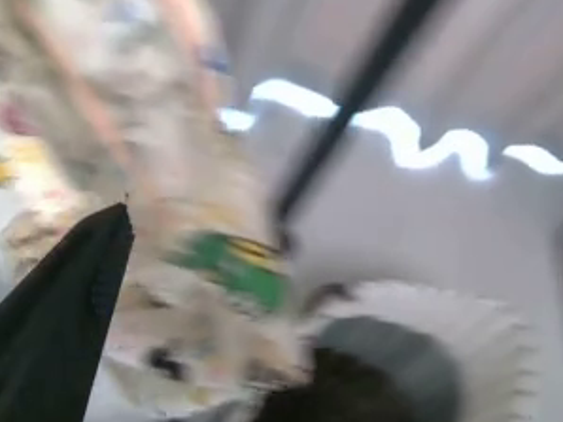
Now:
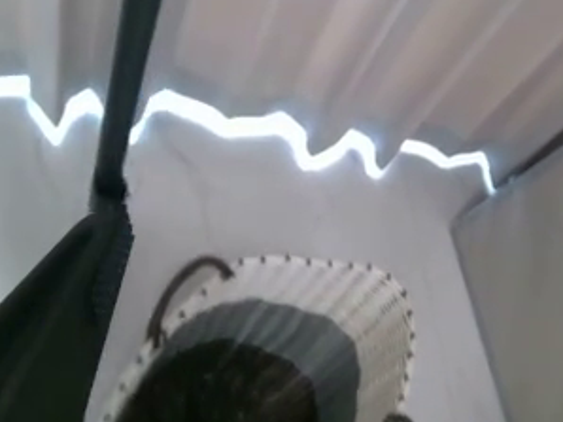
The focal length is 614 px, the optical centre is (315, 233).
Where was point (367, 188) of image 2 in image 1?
[469, 193]
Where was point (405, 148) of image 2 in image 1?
[508, 152]
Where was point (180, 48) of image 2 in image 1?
[297, 43]
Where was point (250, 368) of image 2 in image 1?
[345, 375]
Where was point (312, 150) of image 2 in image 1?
[419, 148]
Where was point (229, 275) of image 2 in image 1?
[348, 299]
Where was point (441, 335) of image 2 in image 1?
[534, 353]
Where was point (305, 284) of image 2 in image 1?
[416, 307]
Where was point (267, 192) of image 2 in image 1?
[368, 192]
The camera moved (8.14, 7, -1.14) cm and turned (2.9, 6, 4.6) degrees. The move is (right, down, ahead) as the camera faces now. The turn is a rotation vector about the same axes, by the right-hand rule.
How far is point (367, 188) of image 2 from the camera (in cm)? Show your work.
Match in image 1: (469, 193)
Lens distortion: small
With the camera's turn undone = (469, 193) rotated by (-2.9, -6, -4.6) degrees = (400, 215)
Shift in x = 400 - 367 = 33 px
Pixels from centre = 400 - 315 = 85 px
Depth = (focal length * move right - pixels from centre * move ahead) / shift = (614 * 8.14 - 85 * (-1.14)) / 33 = (4997.96 - (-96.9)) / 33 = 5094.86 / 33 = 154.4 cm
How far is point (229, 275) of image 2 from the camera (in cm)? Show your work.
Match in image 1: (348, 299)
Lens distortion: small
With the camera's turn undone = (348, 299) rotated by (-2.9, -6, -4.6) degrees = (290, 330)
Shift in x = 290 - 229 = 61 px
Pixels from centre = 290 - 315 = -25 px
Depth = (focal length * move right - pixels from centre * move ahead) / shift = (614 * 8.14 - (-25) * (-1.14)) / 61 = (4997.96 - 28.5) / 61 = 4969.46 / 61 = 81.5 cm
